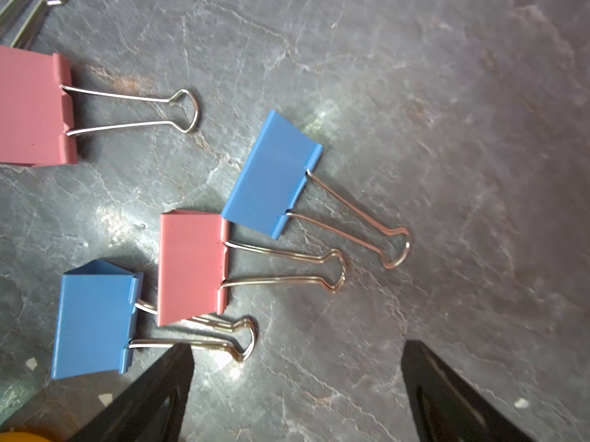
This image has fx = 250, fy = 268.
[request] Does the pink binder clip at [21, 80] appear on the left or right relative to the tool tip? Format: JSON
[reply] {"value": "left"}
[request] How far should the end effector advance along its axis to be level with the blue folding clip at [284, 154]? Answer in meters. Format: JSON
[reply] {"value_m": 0.06}
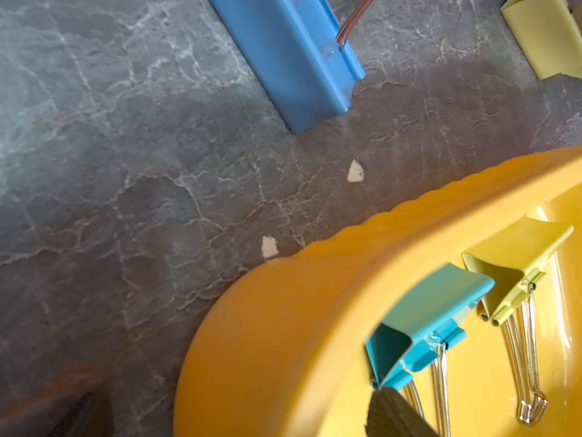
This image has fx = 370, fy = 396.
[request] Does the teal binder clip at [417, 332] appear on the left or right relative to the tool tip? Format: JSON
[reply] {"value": "right"}
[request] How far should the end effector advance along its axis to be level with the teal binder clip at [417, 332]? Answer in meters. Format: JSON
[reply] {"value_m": 0.03}
